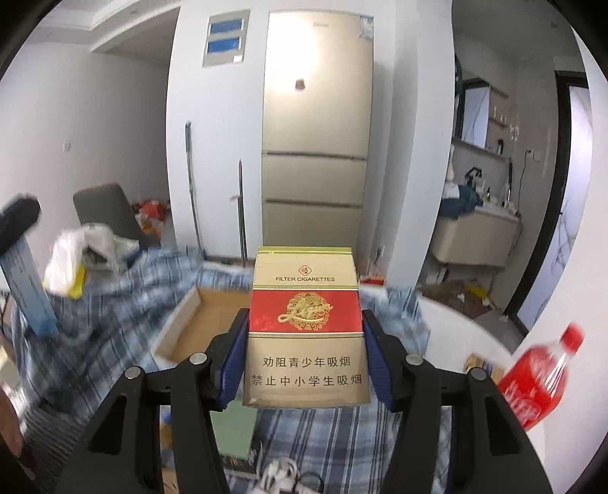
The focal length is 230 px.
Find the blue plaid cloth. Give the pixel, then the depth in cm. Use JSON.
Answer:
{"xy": [114, 312], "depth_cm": 33.7}

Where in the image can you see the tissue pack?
(29, 281)

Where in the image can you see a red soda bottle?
[540,380]

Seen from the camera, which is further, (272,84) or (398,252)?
(398,252)

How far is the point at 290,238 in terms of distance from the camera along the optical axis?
1263mm

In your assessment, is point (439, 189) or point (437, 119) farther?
point (439, 189)

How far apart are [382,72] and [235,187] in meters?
1.38

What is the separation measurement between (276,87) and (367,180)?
0.94m

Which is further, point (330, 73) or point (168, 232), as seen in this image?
point (168, 232)

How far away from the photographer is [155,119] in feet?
8.31

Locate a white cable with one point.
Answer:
[281, 471]

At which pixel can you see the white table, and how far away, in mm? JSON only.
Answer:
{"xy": [456, 327], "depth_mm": 407}

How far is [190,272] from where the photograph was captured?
52.5 cm

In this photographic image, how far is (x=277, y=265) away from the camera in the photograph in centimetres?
12.3

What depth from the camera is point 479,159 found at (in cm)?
135.3

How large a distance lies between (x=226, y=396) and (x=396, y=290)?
1.662 feet

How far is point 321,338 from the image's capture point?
0.10 meters

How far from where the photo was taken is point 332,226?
1216mm

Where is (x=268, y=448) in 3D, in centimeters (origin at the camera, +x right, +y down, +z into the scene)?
(-4.2, 23.7, 20.8)

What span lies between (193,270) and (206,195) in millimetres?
1349

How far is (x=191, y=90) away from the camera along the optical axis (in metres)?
1.28

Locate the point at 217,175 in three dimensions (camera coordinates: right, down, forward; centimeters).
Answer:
(-64.9, -58.9, 161.1)
